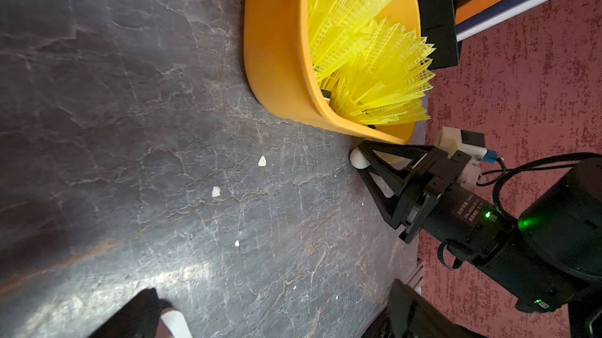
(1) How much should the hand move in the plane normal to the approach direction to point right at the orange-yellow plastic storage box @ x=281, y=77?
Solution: 4 millimetres right / 65 millimetres up.
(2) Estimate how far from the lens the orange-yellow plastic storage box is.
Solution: 147 millimetres.
